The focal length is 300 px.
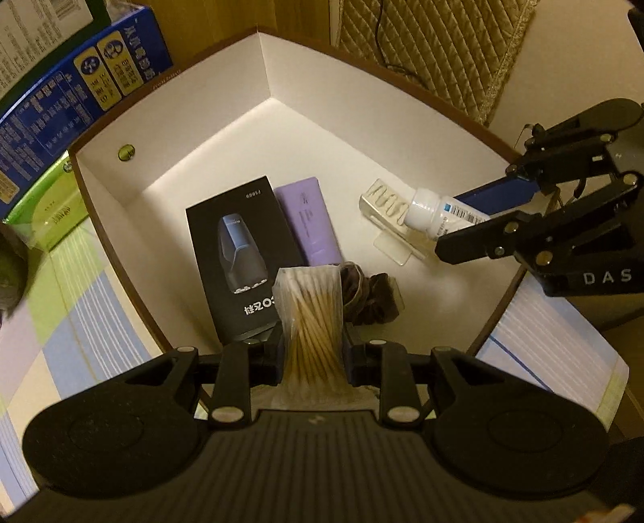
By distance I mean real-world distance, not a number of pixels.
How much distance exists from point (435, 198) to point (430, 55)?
0.557 m

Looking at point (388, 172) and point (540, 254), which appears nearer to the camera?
point (540, 254)

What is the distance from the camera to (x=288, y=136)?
0.331 meters

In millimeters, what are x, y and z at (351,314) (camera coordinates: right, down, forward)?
(24, 39, 201)

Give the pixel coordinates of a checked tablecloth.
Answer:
[60,317]

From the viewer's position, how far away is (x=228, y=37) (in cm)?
25.4

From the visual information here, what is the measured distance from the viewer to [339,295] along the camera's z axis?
0.148 metres

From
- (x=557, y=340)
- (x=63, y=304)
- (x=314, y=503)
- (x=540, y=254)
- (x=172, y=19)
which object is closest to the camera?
(x=314, y=503)

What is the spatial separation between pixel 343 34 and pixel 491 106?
38.8cm

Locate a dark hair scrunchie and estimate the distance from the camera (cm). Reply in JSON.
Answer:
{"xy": [368, 293], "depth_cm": 21.0}

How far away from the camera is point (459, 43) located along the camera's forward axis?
434 mm

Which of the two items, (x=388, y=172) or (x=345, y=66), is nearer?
(x=345, y=66)

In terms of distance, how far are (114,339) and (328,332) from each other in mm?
242

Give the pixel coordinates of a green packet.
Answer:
[44,209]

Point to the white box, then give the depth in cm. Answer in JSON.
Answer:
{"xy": [281, 68], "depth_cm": 29.6}

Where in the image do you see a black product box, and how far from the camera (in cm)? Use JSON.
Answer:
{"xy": [238, 250], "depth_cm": 22.6}

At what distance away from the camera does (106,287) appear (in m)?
0.268

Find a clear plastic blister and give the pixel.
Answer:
[386, 207]

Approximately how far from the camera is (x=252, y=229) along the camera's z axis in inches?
9.16

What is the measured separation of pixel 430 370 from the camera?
3.56 inches

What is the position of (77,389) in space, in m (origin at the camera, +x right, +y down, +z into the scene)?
(-0.257, 0.143, 0.223)

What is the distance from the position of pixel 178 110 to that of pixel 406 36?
52.2cm

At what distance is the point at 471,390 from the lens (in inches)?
2.53
